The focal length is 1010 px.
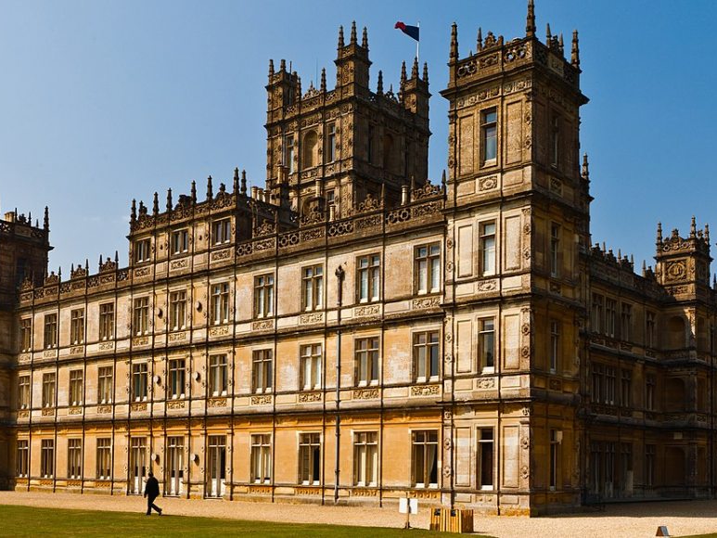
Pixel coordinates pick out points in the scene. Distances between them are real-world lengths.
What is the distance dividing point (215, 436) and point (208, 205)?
36.8 ft

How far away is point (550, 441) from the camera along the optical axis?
36.0m

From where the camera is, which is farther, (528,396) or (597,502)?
(597,502)

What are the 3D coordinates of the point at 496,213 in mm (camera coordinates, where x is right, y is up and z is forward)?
(5082, 2031, 36938)

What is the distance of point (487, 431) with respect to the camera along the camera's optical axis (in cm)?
3639

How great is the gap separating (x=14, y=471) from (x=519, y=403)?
37.0 metres

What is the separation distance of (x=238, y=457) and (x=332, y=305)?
8910 mm

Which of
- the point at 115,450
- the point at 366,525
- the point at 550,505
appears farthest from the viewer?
the point at 115,450

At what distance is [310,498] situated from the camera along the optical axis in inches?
1688

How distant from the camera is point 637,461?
167 ft

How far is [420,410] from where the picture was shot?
39275 mm

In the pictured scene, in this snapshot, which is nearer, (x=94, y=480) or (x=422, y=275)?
(x=422, y=275)

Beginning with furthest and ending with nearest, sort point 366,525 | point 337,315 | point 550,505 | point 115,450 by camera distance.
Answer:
point 115,450 > point 337,315 > point 550,505 > point 366,525

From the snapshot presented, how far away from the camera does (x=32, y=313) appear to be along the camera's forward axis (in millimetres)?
60905

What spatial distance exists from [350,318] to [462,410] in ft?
25.4

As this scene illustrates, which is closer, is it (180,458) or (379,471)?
(379,471)

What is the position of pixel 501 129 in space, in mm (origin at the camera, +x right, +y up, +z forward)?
(5332, 5214, 37490)

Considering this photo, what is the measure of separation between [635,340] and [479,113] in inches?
776

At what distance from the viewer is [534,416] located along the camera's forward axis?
3514cm

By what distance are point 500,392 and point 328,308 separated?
10.5 m

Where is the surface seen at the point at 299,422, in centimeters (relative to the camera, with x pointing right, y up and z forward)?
(-259, -670, 4422)

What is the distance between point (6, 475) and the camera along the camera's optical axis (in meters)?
61.0

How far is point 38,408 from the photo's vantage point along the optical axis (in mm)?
59556
